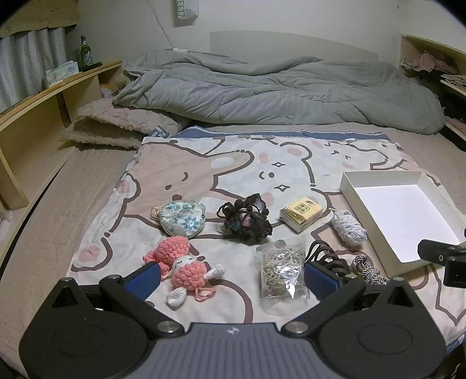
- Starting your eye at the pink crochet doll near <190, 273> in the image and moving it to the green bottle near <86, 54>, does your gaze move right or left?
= left
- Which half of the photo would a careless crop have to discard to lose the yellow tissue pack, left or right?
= right
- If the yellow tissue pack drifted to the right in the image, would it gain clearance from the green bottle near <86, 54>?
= yes
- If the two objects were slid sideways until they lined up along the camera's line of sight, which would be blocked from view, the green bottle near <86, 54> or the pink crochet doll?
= the green bottle
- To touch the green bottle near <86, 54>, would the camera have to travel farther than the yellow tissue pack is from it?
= yes
